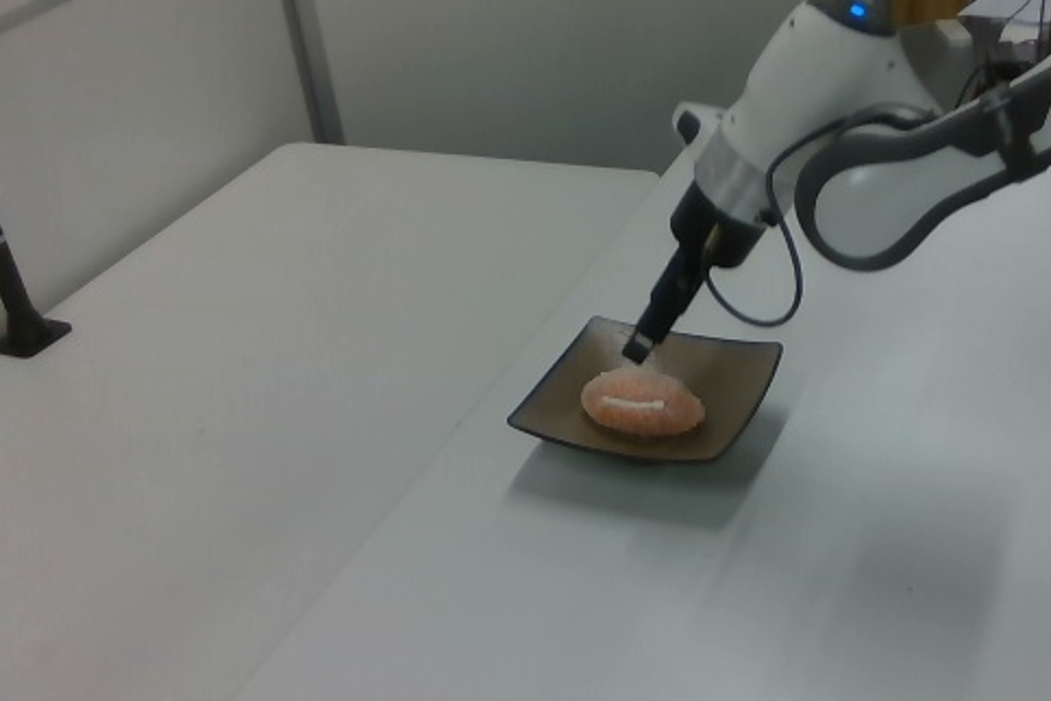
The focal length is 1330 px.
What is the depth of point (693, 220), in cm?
109.8
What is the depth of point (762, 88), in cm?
101.4
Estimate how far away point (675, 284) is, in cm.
109.8
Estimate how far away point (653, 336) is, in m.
1.125
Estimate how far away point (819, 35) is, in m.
0.976
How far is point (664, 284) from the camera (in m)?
1.098
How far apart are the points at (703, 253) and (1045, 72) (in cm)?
32.1
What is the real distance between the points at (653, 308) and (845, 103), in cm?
22.8
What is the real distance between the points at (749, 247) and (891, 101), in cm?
17.2
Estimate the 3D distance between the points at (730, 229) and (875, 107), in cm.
15.4
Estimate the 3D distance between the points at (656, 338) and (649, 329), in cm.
0.9
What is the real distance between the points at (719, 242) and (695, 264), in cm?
3.0
